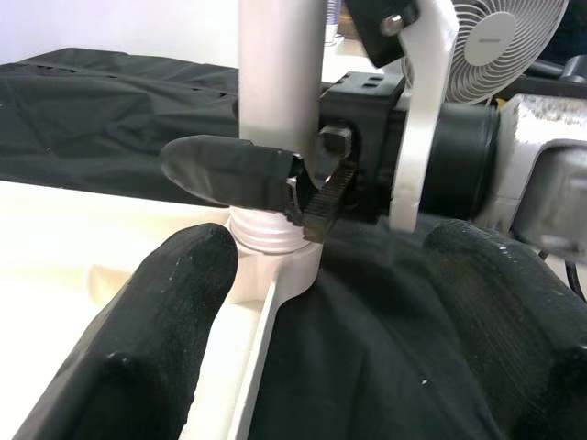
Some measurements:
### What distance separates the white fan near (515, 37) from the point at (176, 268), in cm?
48.2 cm

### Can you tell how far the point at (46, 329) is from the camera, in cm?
16.5 cm

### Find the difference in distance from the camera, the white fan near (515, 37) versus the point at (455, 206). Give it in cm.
27.8 cm

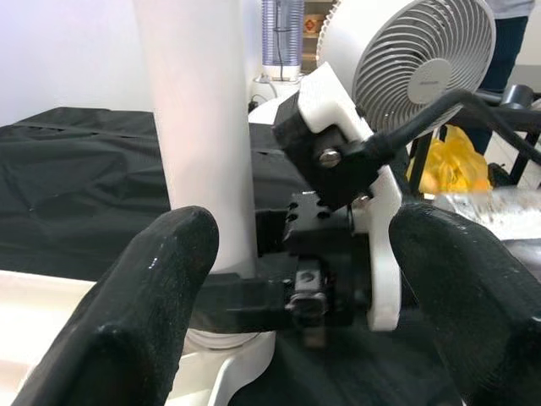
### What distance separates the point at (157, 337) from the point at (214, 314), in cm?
8.4 cm

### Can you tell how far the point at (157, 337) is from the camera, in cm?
6.1 cm

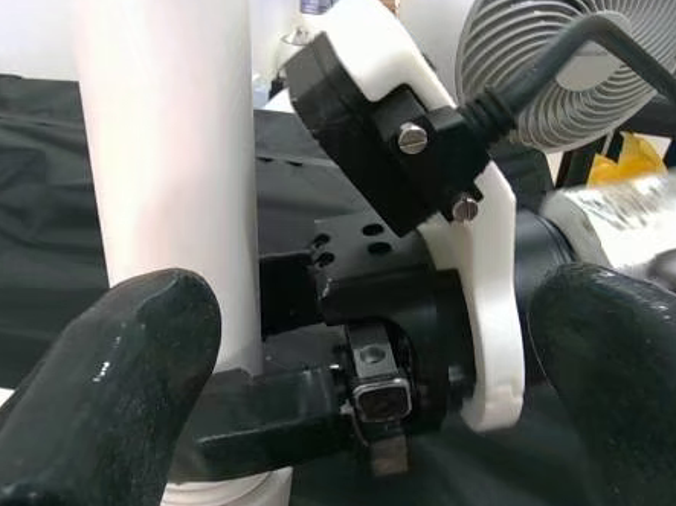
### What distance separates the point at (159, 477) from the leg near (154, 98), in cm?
10.0 cm

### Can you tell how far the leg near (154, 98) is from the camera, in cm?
14.7 cm

